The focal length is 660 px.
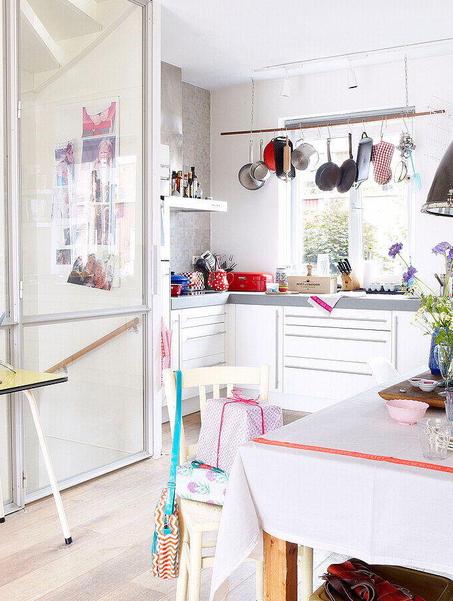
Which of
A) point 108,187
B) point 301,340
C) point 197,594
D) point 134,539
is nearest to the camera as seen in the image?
point 197,594

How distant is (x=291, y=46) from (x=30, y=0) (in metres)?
2.15

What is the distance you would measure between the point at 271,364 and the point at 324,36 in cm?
242

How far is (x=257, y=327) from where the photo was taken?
5257 millimetres

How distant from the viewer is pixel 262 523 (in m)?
1.63

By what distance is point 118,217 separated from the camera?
149 inches

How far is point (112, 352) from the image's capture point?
12.4 ft

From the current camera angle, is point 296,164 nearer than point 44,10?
No

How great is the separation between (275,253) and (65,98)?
2786mm

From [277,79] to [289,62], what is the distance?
1.80ft

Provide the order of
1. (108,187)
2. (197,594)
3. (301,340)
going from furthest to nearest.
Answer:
1. (301,340)
2. (108,187)
3. (197,594)

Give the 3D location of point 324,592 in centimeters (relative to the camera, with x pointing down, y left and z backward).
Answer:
(70, -24, -159)

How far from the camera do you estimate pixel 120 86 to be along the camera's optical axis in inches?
149

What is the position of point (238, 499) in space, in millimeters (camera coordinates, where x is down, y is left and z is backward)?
(481, -28, -1595)

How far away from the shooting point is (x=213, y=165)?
6.10m

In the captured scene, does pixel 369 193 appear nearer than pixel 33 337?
No

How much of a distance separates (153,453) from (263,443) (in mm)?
2520

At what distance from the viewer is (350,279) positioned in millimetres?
5420

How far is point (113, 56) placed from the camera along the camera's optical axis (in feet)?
12.2

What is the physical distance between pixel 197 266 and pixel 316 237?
1.08 meters

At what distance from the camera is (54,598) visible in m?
2.38

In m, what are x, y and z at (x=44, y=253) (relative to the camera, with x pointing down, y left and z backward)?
(-0.23, 0.91, -3.32)

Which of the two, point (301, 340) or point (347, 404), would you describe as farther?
point (301, 340)
